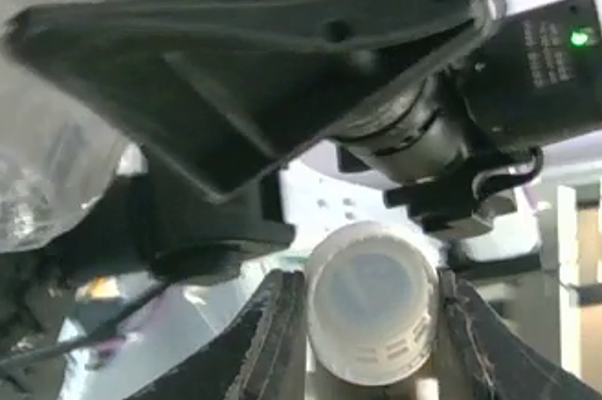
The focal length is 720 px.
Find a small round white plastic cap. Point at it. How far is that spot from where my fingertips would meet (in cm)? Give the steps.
Where the fingertips would meet: pixel (371, 287), depth ≈ 14.9 cm
Small round white plastic cap: pixel (371, 272), depth ≈ 14.3 cm
Ahead = object depth − fingertip depth = 14.3 − 14.9 = -0.6 cm
Right of the fingertips ≈ 0.0 cm
Down from the fingertips ≈ -0.4 cm
Total distance = √(ahead² + right² + down²) = √((-0.6)² + 0.0² + (-0.4)²) = 0.7 cm
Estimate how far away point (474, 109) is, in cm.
29.8
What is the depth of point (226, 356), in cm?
9.5
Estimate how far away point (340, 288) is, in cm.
14.2
